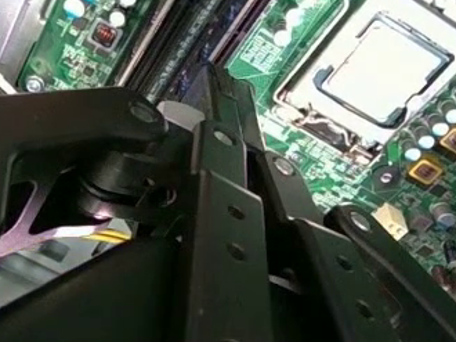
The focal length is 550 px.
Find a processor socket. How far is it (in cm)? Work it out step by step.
Location: (397, 43)
Edge pixels: (327, 29), (435, 96)
Apparent span = √((435 − 327)² + (96 − 29)²) = 127 px
True span ≈ 4.9 cm
Distance from the camera = focal length × true span / apparent span = 550 × 4.9 / 127 = 21.2 cm
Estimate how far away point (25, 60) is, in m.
0.23
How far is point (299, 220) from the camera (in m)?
0.10
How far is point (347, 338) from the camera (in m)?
0.08
